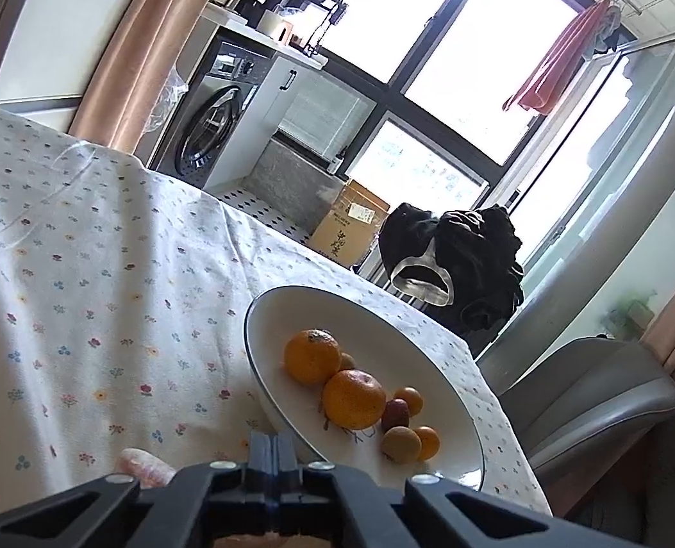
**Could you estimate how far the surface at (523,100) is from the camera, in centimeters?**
Close to 204.0 centimeters.

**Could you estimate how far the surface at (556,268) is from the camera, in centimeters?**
Close to 136.1 centimeters.

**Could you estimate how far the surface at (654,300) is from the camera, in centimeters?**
Close to 124.1 centimeters.

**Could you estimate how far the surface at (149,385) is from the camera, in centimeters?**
Close to 24.6 centimeters.

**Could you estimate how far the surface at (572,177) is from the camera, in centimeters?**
Close to 190.6 centimeters.

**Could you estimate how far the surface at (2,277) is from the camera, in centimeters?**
Close to 23.0 centimeters.

